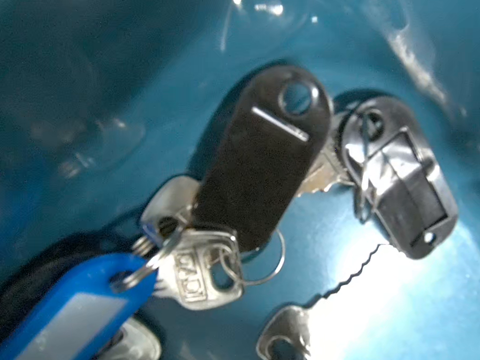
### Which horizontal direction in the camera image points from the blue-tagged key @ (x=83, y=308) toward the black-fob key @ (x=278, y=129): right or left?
right

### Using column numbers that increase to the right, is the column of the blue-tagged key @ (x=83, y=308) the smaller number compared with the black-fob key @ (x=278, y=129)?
yes

